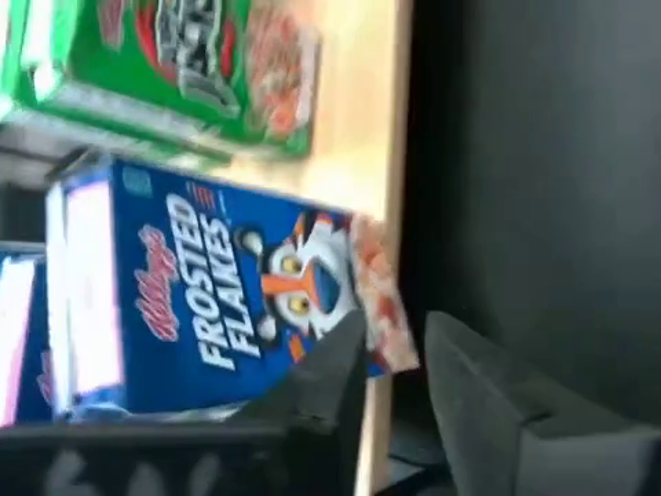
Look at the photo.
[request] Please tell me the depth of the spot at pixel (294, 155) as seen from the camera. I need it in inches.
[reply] 10 inches
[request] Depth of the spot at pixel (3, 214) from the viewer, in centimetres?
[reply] 206 centimetres
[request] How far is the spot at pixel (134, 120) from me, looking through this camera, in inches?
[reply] 8 inches
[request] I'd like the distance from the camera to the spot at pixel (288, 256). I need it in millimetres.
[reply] 159 millimetres
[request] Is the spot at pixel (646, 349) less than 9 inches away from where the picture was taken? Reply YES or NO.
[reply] YES
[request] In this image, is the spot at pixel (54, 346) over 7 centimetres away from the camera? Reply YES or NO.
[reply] YES
